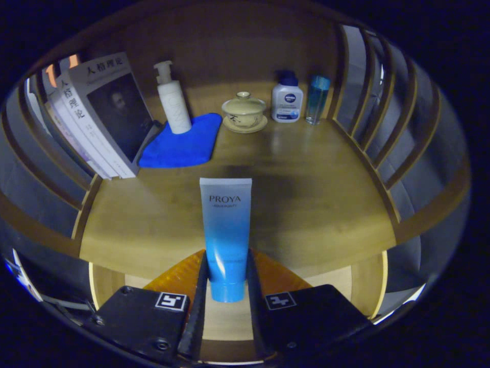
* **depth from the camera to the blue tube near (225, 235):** 4.8 in.
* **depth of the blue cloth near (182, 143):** 11.2 in.
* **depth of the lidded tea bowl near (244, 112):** 10.2 in.
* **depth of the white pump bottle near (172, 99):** 9.6 in.
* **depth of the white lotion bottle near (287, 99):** 10.0 in.
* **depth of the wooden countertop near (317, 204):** 8.0 in.
